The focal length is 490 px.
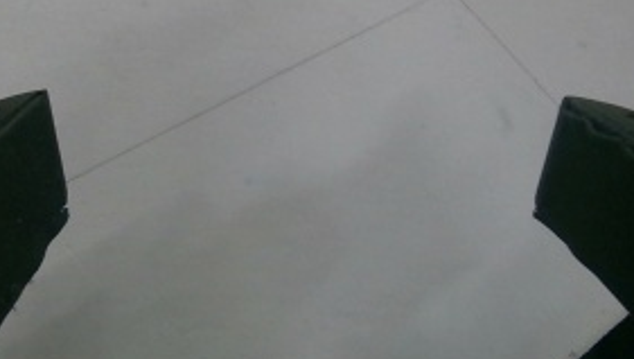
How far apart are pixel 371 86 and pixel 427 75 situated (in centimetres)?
1.9

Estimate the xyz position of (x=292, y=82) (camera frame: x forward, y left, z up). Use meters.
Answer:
(0.146, 0.008, 0.029)

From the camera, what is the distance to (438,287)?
13.2cm

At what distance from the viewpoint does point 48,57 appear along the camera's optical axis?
0.442ft

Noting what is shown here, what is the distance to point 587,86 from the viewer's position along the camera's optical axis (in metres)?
0.164

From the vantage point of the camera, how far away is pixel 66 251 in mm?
117

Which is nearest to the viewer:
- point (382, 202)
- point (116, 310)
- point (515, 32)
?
point (116, 310)

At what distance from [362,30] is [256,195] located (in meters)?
0.066

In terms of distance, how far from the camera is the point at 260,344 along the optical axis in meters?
0.119

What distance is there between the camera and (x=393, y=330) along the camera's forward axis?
12.6cm

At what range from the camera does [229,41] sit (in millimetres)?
147

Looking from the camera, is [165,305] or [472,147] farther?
[472,147]

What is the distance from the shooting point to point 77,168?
0.124 m

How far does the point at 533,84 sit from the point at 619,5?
0.053m

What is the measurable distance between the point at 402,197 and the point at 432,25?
2.44 inches

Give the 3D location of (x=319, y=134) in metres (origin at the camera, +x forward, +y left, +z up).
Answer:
(0.141, 0.000, 0.013)

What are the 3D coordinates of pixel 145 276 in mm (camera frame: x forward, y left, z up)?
(119, 43, -24)

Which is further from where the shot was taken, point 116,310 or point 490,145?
point 490,145

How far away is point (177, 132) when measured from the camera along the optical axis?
133mm

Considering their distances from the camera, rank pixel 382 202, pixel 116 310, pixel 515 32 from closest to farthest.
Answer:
pixel 116 310
pixel 382 202
pixel 515 32

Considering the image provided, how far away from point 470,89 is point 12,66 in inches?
5.41

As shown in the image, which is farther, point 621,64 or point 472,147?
point 621,64

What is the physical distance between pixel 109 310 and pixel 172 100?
5.9cm
